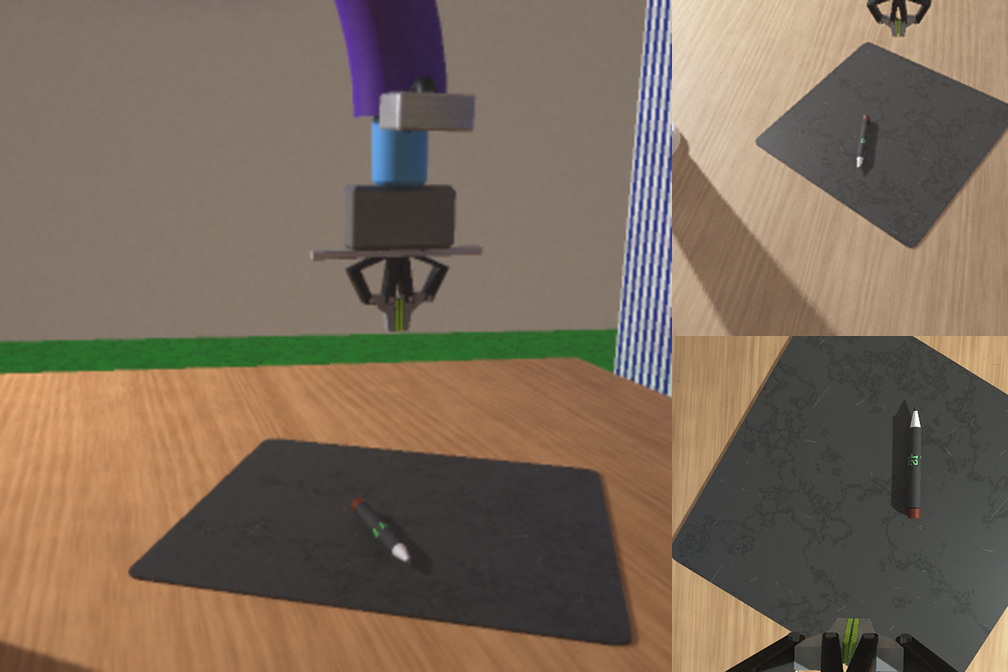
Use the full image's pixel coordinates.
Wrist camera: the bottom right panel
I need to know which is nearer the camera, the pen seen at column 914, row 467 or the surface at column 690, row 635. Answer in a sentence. I'd say the pen seen at column 914, row 467.
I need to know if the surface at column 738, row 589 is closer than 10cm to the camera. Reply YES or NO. NO.
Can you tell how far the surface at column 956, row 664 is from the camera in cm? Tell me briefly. Maybe 25.9cm.
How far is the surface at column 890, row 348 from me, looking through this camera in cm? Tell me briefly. 25.5cm from the camera.
